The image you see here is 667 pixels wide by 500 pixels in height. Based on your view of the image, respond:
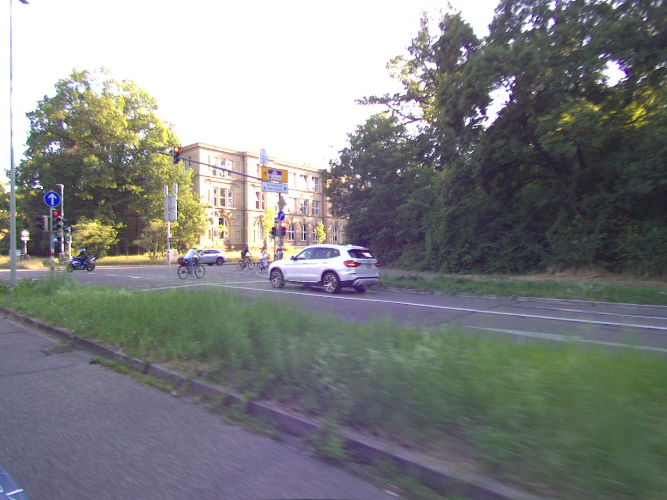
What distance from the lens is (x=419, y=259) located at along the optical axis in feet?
78.3

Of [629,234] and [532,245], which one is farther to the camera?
[532,245]

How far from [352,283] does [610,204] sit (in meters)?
11.4

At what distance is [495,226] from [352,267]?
13801 millimetres

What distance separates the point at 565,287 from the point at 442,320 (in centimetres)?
639

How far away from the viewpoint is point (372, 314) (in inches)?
382

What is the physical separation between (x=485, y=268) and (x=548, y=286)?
8092 mm

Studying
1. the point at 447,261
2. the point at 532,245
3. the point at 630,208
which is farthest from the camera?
the point at 447,261

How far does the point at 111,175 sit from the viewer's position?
169 ft

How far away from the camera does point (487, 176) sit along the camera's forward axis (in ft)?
58.5

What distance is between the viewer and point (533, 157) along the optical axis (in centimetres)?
1954

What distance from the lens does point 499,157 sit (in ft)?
53.5

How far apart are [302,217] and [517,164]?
193 feet

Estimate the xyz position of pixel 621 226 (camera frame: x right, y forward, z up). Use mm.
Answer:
(10957, 16489, 853)

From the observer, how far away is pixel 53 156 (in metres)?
58.7

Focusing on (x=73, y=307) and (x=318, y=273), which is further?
(x=318, y=273)

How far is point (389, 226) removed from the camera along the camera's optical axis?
3031 cm

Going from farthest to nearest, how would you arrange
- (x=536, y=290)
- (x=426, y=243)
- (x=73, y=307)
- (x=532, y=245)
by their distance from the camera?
(x=426, y=243) > (x=532, y=245) > (x=536, y=290) > (x=73, y=307)

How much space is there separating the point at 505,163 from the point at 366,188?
29.4 ft

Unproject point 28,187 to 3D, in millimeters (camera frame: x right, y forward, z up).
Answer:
(-38478, 50466, 7631)

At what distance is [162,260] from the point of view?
46822mm

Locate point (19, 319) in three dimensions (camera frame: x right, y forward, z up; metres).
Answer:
(-6.79, 8.65, -1.47)

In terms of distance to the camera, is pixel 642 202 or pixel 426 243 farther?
pixel 426 243
